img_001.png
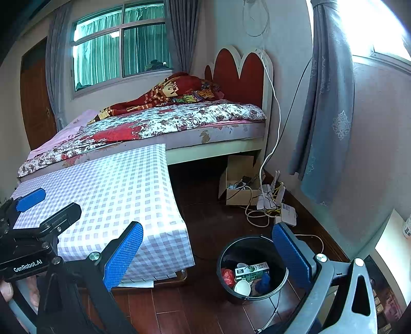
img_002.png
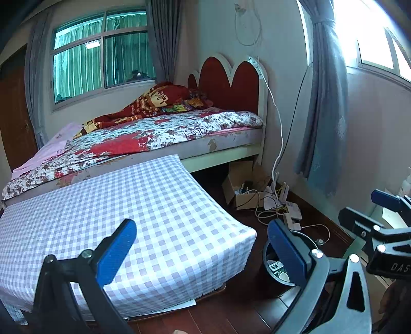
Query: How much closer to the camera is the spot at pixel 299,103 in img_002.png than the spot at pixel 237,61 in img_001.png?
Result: 31.4cm
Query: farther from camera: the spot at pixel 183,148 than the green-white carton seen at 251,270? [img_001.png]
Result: yes
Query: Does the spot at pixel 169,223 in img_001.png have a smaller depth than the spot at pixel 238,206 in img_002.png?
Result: yes
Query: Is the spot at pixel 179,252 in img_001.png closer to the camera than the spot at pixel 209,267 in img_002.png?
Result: no
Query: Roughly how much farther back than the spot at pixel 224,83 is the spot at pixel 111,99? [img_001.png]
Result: 31.8cm
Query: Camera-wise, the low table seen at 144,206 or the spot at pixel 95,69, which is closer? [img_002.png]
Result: the low table seen at 144,206
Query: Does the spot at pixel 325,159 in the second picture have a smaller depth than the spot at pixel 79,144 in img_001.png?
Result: yes
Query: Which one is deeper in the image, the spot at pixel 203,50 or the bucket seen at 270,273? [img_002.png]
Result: the spot at pixel 203,50
